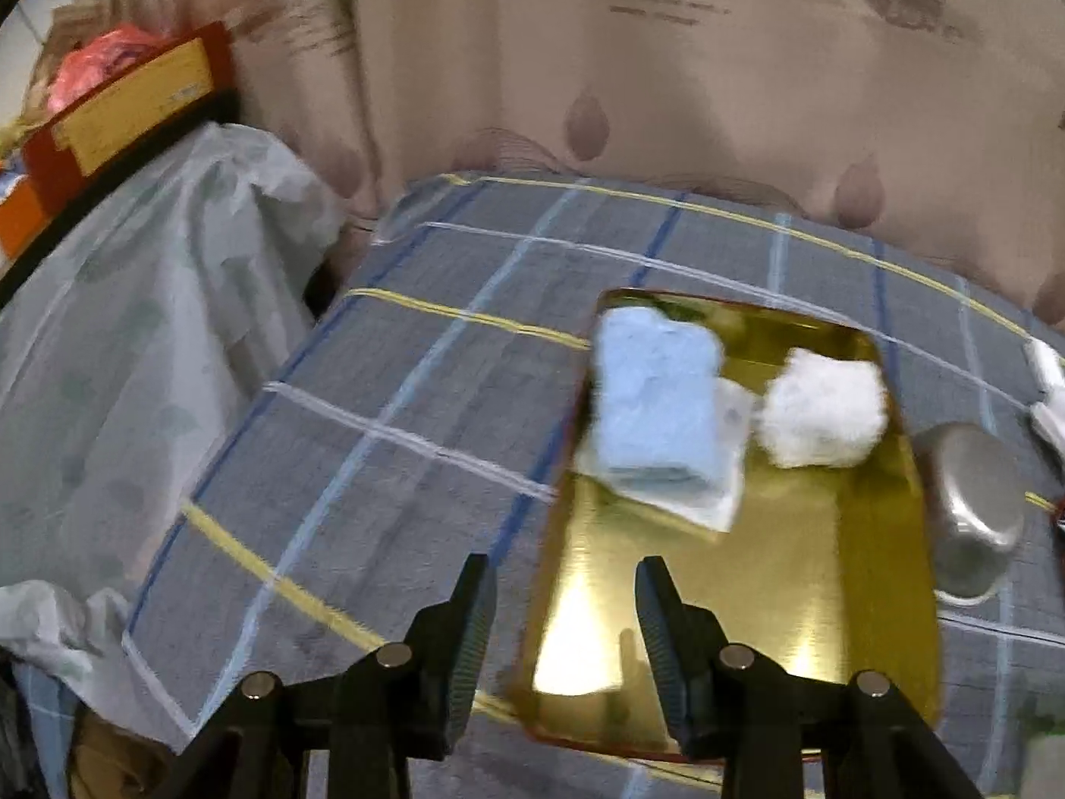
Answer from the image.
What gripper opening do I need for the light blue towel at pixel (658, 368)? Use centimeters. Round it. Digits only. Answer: 6
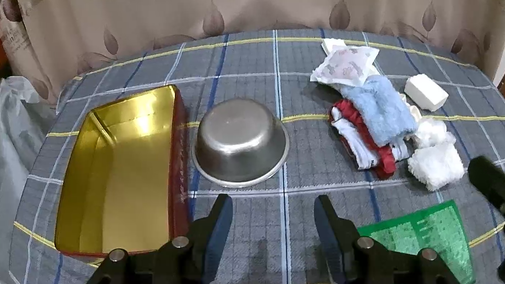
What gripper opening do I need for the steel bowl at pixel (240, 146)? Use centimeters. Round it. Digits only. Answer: 11
